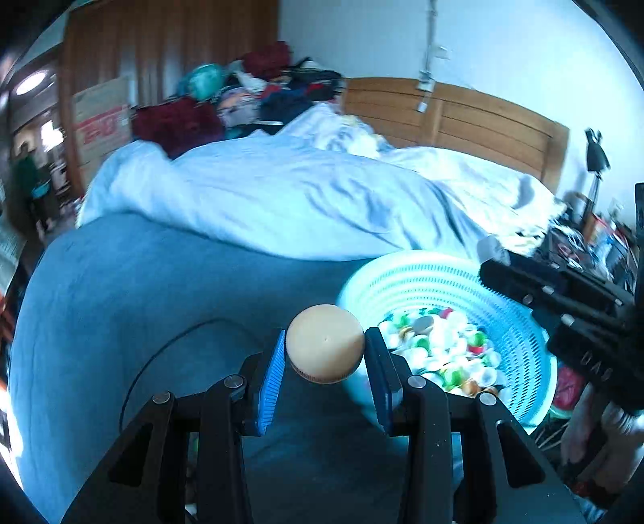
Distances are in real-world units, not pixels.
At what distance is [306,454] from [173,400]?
260 millimetres

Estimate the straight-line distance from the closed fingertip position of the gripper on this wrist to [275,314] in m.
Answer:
0.318

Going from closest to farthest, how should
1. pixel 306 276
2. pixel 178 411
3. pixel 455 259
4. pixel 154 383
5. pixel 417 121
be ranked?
pixel 178 411, pixel 154 383, pixel 455 259, pixel 306 276, pixel 417 121

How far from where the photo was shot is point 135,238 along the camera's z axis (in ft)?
2.009

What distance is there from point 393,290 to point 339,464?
281mm

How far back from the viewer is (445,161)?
2.646 ft

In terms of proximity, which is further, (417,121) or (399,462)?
(417,121)

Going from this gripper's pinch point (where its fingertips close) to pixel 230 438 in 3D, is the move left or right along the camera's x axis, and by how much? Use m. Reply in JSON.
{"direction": "left", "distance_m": 0.024}

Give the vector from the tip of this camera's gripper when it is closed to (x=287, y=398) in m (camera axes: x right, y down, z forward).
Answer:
(-0.048, 0.139, 0.179)

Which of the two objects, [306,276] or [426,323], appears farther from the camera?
[306,276]

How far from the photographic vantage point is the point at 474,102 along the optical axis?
84.4cm

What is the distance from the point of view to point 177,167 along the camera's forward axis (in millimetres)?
802

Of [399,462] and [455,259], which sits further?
[455,259]

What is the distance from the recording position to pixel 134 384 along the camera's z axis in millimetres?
283

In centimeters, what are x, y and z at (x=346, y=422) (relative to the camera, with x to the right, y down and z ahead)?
(3.2, 19.7, 28.4)

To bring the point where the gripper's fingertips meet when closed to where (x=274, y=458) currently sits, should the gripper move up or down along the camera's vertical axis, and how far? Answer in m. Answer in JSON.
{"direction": "down", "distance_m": 0.193}

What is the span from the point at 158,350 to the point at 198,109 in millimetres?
1488

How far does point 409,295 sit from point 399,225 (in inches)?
7.52

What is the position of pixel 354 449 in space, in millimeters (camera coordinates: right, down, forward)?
(40, 223, 253)

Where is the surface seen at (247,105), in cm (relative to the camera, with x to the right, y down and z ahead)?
(-49.0, -108.8, 129.8)

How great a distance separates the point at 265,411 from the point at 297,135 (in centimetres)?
138.0

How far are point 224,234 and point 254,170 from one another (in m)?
0.370

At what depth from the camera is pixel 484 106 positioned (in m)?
0.816

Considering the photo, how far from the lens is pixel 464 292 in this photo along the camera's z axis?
409 millimetres

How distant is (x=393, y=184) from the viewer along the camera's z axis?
0.648 m

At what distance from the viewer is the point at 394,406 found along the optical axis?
0.229 feet

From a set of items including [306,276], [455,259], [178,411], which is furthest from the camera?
[306,276]
